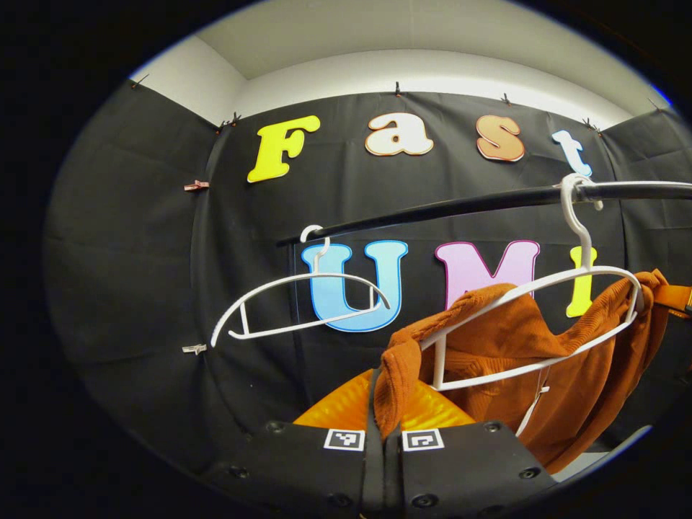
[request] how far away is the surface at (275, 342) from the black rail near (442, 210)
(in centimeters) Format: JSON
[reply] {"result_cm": 74.6}
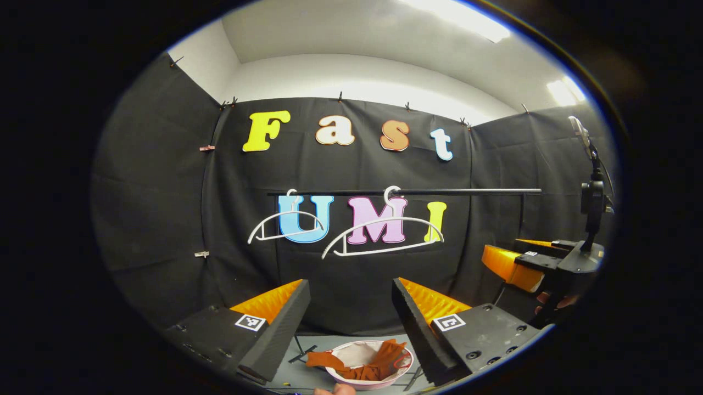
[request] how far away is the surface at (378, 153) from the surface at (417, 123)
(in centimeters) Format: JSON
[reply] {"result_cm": 42.7}
